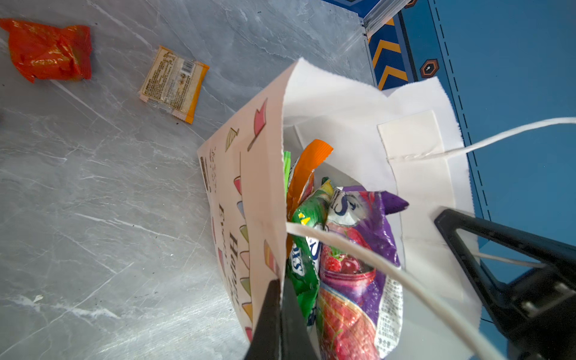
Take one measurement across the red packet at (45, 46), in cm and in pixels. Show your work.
Actual size ≈ 6.9 cm
Endpoints: (44, 79), (46, 24)
Size in the image = √((46 − 44)² + (79 − 24)²) = 55 px
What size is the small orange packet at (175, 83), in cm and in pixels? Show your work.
Actual size ≈ 8.3 cm
Endpoints: (165, 108), (185, 60)
Size in the image = √((185 − 165)² + (108 − 60)²) = 52 px
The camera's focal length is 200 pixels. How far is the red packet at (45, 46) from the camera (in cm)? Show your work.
Distance = focal length × actual size ÷ size in the image = 200 × 6.9 ÷ 55 = 25.1 cm
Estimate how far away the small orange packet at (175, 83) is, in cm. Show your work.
Distance = focal length × actual size ÷ size in the image = 200 × 8.3 ÷ 52 = 31.9 cm
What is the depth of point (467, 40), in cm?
47.1
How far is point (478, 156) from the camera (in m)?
0.48
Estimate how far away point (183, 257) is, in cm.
30.4
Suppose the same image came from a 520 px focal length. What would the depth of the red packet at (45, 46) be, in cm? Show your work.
Distance = focal length × actual size ÷ size in the image = 520 × 6.9 ÷ 55 = 65.2 cm
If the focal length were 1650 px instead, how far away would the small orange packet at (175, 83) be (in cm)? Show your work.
Distance = focal length × actual size ÷ size in the image = 1650 × 8.3 ÷ 52 = 263.4 cm
